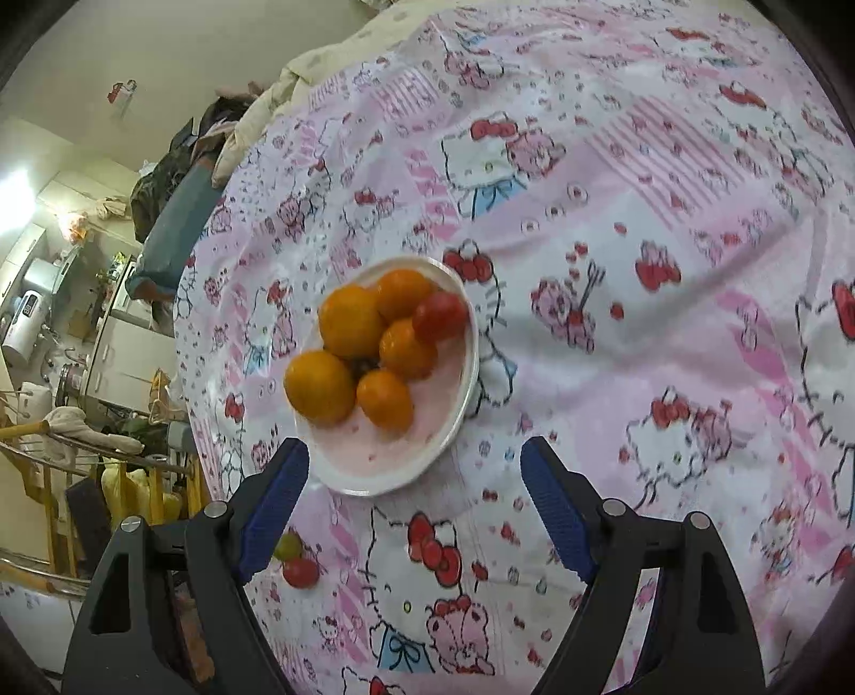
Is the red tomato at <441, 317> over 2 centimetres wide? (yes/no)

Yes.

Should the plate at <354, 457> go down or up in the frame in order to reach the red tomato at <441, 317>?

Up.

